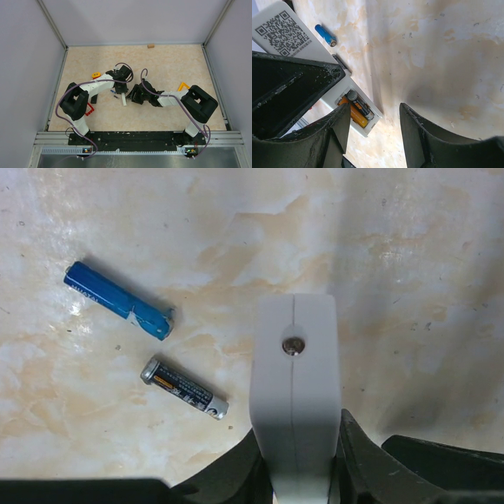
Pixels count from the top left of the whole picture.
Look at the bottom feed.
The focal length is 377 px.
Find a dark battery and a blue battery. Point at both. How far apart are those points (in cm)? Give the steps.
Dark battery: at (183, 389), depth ≈ 17.2 cm
Blue battery: at (117, 300), depth ≈ 14.7 cm
Difference in the image plane ≈ 4.1 cm
Depth difference = 17.2 − 14.7 = 2.5 cm
Straight-line distance = √(difference in the image plane² + depth difference²) = √(4.1² + 2.5²) = 4.8 cm
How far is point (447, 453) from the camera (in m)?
0.18
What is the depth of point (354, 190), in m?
0.14
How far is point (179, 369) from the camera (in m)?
0.18
